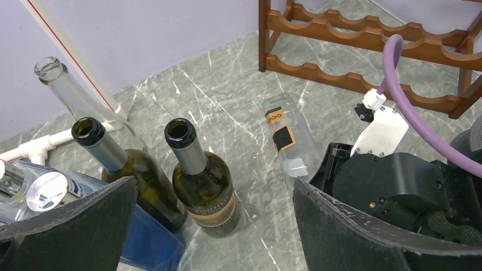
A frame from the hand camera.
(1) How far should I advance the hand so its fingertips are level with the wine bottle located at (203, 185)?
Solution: Looks like 9.2 centimetres.
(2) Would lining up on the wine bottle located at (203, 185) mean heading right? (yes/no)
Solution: No.
